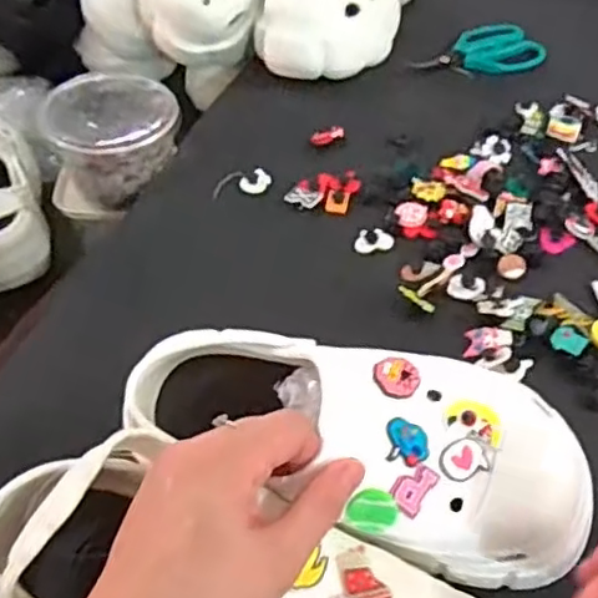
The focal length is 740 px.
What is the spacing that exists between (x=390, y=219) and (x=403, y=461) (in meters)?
0.296

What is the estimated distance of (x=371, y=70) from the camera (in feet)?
2.499

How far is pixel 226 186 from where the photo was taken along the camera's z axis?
2.120ft

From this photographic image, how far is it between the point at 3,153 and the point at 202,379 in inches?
17.04

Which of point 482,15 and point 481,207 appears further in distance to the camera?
point 482,15

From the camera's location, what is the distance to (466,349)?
0.507 metres

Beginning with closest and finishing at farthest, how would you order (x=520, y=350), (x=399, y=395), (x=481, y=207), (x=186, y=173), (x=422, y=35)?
(x=399, y=395) < (x=520, y=350) < (x=481, y=207) < (x=186, y=173) < (x=422, y=35)

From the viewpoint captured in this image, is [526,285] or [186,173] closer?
[526,285]

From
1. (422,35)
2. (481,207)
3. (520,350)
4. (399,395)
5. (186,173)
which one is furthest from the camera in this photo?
(422,35)

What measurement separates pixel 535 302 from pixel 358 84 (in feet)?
1.087

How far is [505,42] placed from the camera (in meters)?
0.775

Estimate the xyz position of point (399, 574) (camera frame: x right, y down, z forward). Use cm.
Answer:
(4.6, 12.6, 32.2)

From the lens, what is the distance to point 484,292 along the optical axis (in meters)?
0.541

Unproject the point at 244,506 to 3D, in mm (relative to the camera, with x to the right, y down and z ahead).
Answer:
(-21, 84, 291)

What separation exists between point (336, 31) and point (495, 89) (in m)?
0.164

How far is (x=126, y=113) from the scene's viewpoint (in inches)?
27.12

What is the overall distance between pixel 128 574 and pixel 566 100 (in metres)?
0.594

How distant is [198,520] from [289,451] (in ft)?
0.187

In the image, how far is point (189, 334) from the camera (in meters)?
0.412

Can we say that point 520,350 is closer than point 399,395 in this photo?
No

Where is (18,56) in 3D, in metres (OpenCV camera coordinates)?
(-0.327, -0.280, 0.943)

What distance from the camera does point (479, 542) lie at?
0.340 m

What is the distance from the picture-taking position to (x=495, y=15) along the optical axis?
815 millimetres
